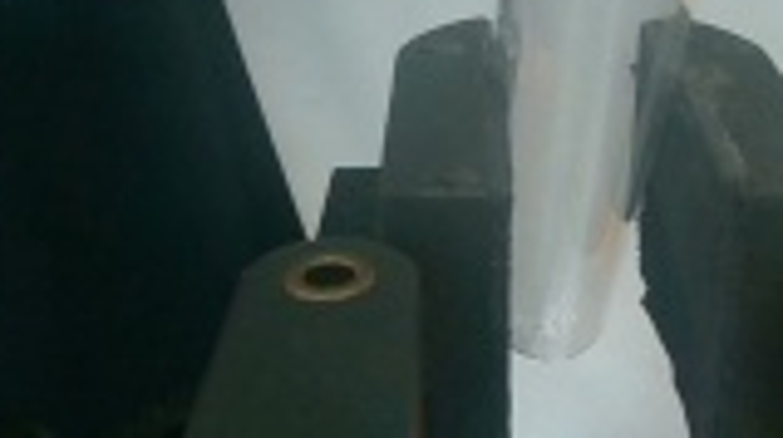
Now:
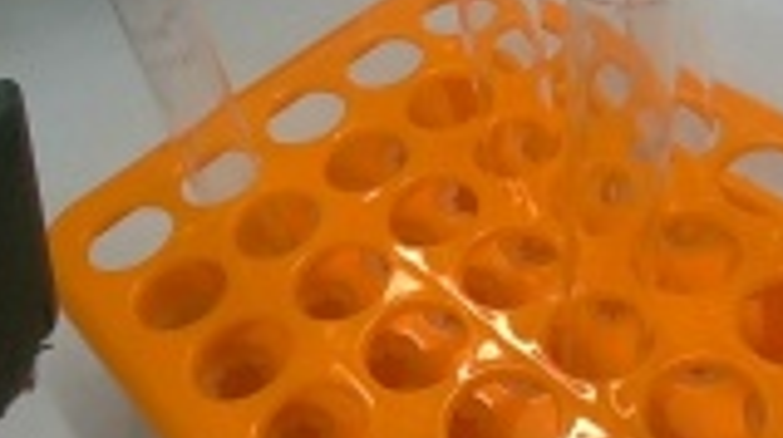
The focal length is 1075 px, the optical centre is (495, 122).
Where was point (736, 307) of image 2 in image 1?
out of view
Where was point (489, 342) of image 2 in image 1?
out of view
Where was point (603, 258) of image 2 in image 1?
out of view
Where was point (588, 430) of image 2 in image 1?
out of view
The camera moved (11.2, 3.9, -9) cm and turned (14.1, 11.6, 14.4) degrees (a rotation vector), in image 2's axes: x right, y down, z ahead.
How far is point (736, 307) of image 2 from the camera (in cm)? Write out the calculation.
In image 1: out of view, so can't triangulate
Depth by eye: about 17.7 cm
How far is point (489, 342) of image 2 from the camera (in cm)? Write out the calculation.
In image 1: out of view, so can't triangulate
Depth by eye: about 18.1 cm
